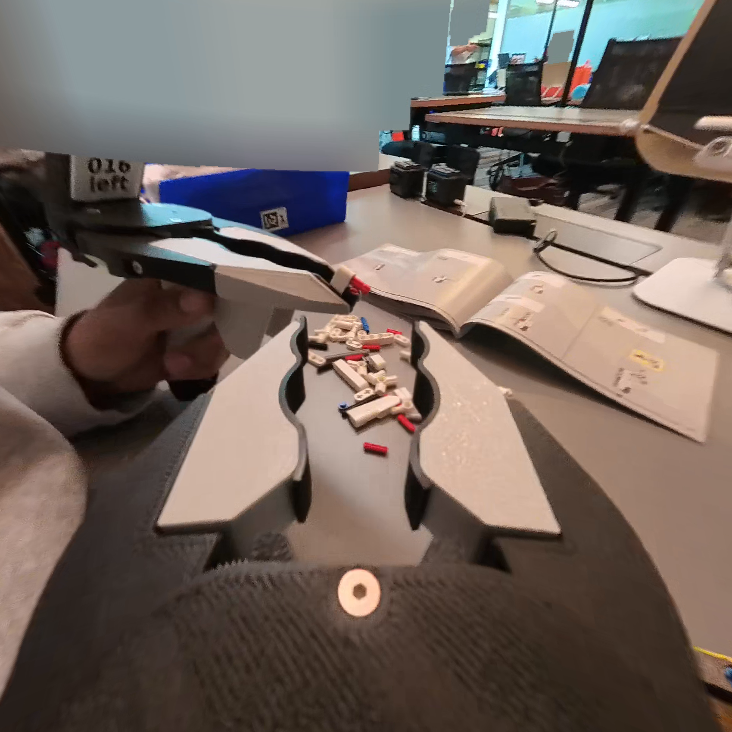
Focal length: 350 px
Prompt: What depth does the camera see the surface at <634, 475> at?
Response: About 0.213 m

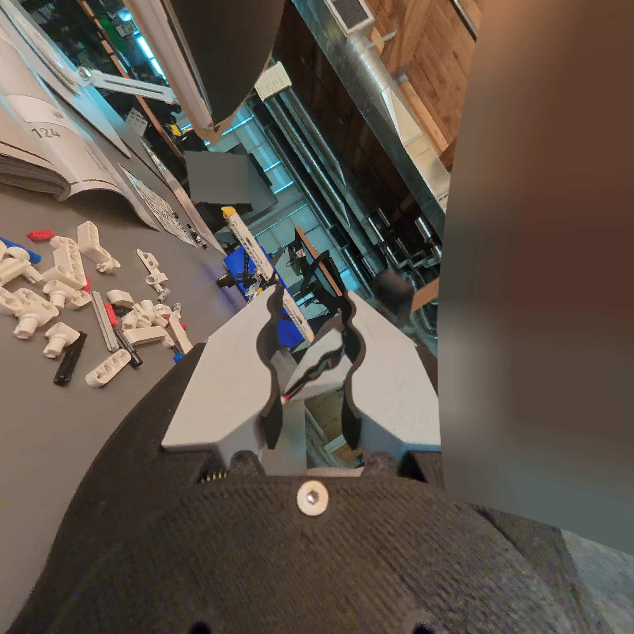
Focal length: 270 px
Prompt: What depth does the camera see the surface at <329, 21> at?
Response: About 2.586 m

